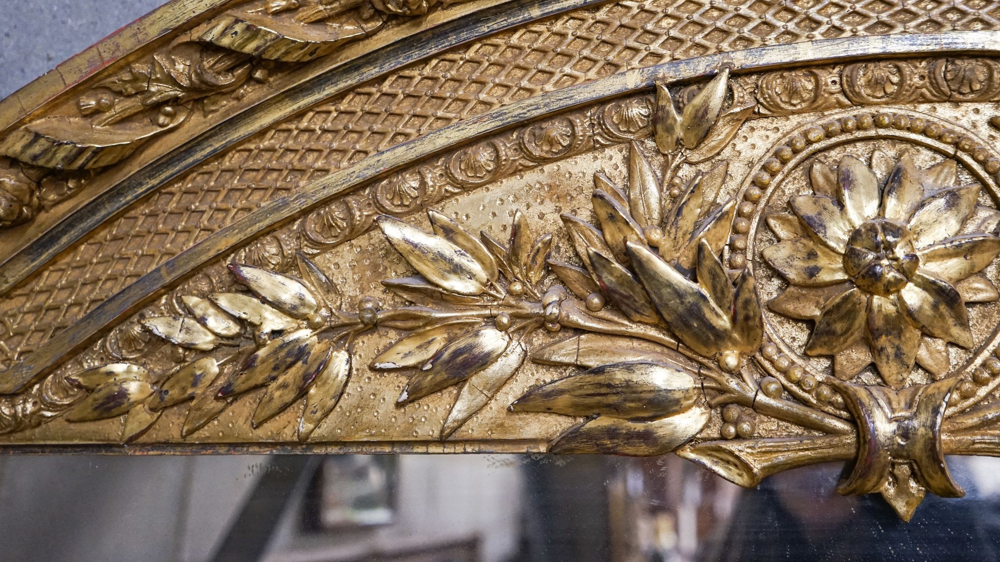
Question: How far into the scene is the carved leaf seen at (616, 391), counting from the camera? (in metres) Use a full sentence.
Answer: Along the camera's viewing axis, the carved leaf seen at (616, 391) is 0.659 m out.

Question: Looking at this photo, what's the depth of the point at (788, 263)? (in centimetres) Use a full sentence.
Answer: In this image, the depth of the point at (788, 263) is roughly 66.9 cm.

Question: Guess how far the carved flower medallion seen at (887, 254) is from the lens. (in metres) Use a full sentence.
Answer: From the viewpoint of this photo, the carved flower medallion seen at (887, 254) is 0.656 m away.

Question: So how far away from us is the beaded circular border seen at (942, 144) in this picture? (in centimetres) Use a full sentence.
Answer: Looking through the camera, the beaded circular border seen at (942, 144) is about 67.3 cm away.

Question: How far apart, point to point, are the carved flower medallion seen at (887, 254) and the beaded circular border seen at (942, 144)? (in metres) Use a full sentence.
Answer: distance from the carved flower medallion seen at (887, 254) to the beaded circular border seen at (942, 144) is roughly 0.072 m

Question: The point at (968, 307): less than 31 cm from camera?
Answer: no

